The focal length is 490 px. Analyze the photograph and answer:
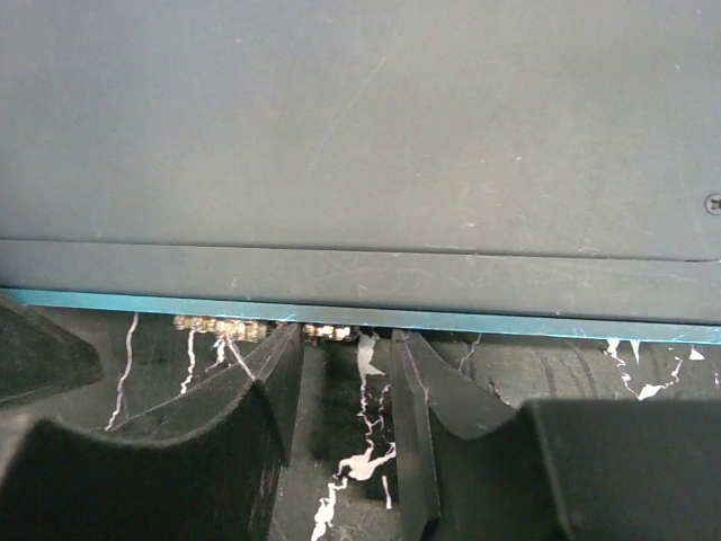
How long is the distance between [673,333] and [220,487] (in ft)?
0.390

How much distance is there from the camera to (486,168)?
0.455 feet

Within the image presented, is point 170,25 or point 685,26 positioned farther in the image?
point 170,25

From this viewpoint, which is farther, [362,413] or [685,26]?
[362,413]

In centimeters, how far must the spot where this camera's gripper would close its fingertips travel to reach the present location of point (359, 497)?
6.6

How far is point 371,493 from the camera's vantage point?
171 mm

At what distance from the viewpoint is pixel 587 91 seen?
5.38 inches

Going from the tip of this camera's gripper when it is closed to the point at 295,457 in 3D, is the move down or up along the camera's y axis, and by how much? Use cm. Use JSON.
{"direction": "down", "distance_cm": 4.9}

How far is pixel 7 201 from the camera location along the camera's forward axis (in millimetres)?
161

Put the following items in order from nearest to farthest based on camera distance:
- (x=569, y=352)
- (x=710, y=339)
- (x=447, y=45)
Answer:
(x=710, y=339), (x=447, y=45), (x=569, y=352)

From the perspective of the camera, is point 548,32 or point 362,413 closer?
point 548,32

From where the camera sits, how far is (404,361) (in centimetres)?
11.3

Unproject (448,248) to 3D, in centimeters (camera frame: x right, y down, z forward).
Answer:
(2.5, -0.6, 13.8)

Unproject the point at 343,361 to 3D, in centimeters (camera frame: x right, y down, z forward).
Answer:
(-0.6, 3.3, 17.8)

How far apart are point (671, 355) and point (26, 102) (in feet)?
0.757

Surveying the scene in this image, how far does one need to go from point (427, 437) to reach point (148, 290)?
4.19 inches

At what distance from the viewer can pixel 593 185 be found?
134mm

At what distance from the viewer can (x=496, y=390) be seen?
0.167 m

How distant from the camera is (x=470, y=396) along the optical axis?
0.286 ft

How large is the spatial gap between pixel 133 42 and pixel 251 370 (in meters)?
0.123

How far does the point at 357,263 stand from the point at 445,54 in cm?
6.7

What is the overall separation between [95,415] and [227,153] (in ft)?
0.402

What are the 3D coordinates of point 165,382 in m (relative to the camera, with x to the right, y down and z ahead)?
(-0.076, 0.044, 0.191)

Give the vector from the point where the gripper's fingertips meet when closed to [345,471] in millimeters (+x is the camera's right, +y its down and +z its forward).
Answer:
(0, 53, 25)

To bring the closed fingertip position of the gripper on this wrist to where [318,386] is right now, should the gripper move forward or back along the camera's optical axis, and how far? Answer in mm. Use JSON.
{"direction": "forward", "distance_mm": 30}

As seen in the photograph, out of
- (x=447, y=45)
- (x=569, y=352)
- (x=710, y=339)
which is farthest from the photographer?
(x=569, y=352)

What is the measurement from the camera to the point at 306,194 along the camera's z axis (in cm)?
14.4
